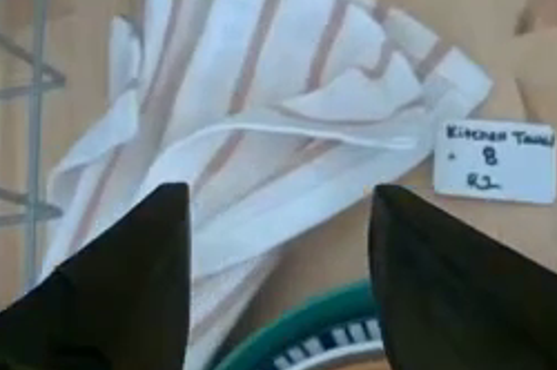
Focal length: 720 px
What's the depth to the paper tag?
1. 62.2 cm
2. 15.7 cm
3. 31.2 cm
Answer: 3
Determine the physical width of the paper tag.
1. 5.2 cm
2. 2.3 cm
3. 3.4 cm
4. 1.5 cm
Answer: 3
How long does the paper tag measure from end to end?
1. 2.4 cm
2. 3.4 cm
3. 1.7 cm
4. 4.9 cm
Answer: 4
